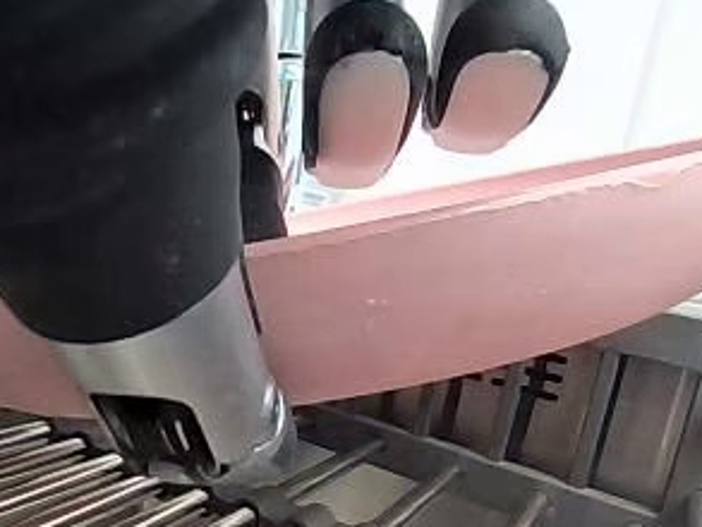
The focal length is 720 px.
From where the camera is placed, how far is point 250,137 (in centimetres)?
9.7

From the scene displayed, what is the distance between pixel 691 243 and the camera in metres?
0.092

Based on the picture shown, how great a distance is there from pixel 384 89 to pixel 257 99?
44mm

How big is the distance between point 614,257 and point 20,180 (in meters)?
0.066

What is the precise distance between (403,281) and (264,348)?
0.019 metres

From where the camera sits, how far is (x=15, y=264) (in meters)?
0.064

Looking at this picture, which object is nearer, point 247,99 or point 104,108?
point 104,108

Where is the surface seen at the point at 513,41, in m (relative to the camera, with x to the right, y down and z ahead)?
(0.027, -0.037, 0.131)

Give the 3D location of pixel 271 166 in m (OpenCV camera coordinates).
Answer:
(-0.011, -0.014, 0.103)

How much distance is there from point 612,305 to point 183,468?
5.6 cm

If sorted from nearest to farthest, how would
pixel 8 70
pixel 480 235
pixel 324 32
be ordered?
pixel 8 70, pixel 480 235, pixel 324 32

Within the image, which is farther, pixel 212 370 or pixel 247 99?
pixel 247 99

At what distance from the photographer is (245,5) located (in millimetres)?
59

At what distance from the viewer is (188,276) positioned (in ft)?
0.227

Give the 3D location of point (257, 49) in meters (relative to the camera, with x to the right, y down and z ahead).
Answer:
(-0.008, -0.018, 0.062)

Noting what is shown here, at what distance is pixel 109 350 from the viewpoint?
0.237 feet

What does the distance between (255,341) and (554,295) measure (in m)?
0.038

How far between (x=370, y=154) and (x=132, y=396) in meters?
0.080

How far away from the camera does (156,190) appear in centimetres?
6.1

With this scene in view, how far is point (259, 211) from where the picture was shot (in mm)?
104

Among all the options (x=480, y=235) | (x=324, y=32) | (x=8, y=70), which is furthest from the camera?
(x=324, y=32)

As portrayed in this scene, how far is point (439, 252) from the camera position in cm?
8.4
